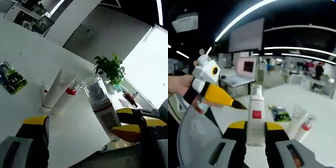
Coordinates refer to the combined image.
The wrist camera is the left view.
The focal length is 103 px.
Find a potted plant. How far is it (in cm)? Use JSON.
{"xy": [109, 69], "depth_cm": 109.6}
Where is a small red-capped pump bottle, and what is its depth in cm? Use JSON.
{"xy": [70, 92], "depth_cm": 32.3}
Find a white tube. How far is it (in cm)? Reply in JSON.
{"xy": [54, 92], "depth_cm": 29.1}
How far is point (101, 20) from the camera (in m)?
3.379
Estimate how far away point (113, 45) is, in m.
2.919
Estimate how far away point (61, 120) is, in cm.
34.7
